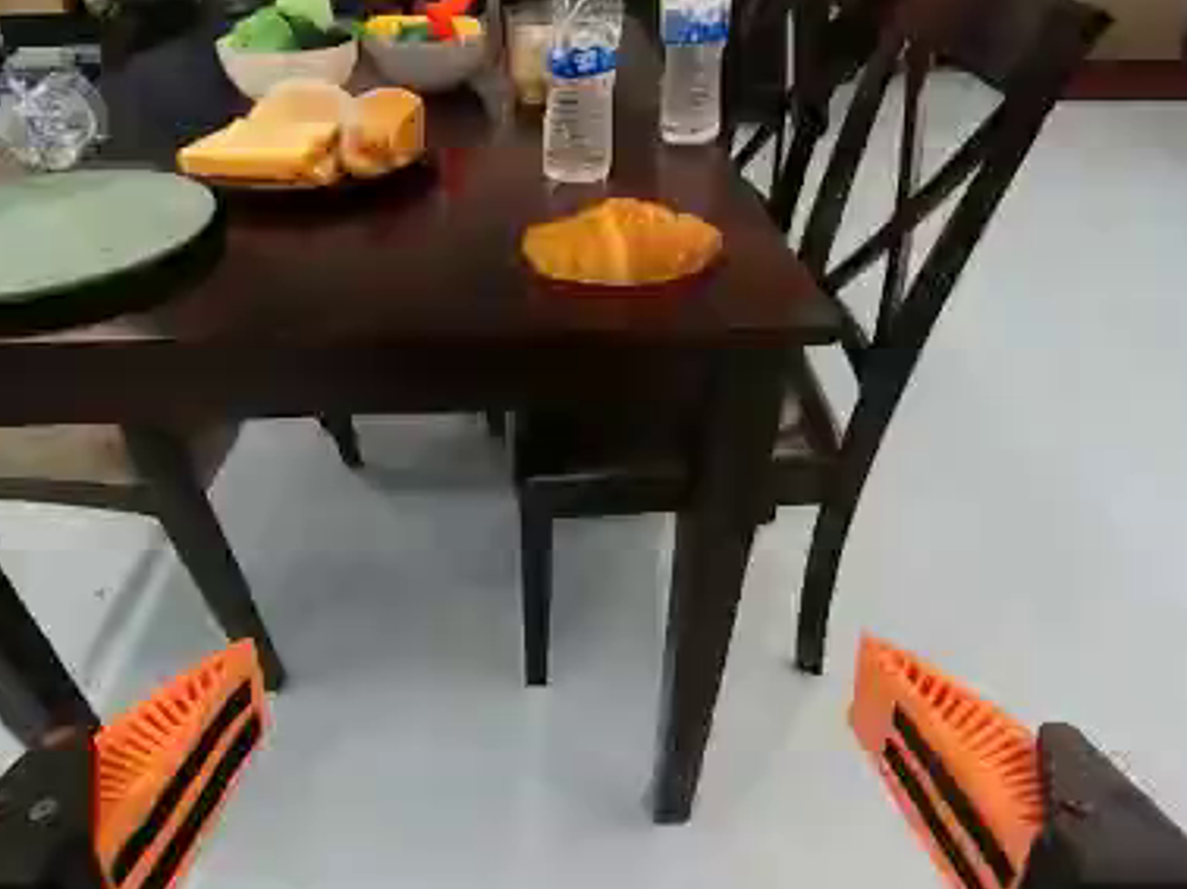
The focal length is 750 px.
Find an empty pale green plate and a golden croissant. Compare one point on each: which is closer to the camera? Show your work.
Empty pale green plate: pixel (32, 237), depth ≈ 59.0 cm
Golden croissant: pixel (626, 243), depth ≈ 51.3 cm
Comparison: 51.3 < 59.0
Closer: golden croissant
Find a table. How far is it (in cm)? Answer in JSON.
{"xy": [368, 337], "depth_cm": 48.9}
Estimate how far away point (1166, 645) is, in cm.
114.5
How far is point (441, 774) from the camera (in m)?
0.98
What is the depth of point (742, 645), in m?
1.17
